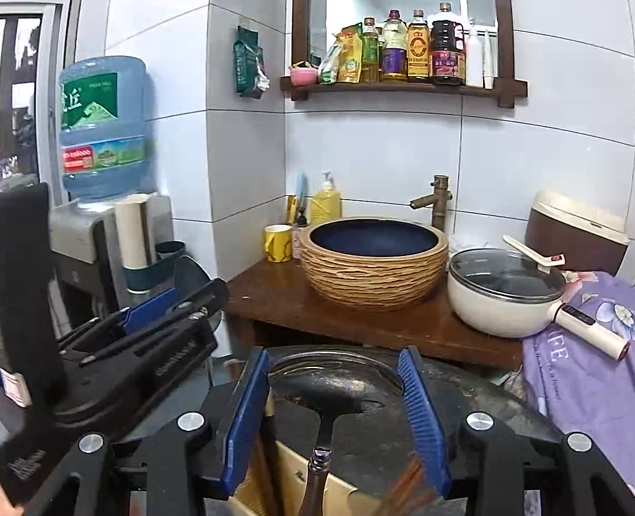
How much farther away does the surface at (434, 236) sit than the surface at (153, 401), in cm?
Answer: It's 79.2 centimetres farther away.
How much farther away does the surface at (462, 218) sit than the surface at (123, 157), in cm?
Answer: It's 23.8 centimetres farther away.
How much farther away does the surface at (448, 197) sit than the surface at (570, 415), in cm?
Answer: It's 46.0 centimetres farther away.
Determine whether the surface at (405, 11) is positioned at a distance of less than 69 centimetres from the camera.
Answer: no
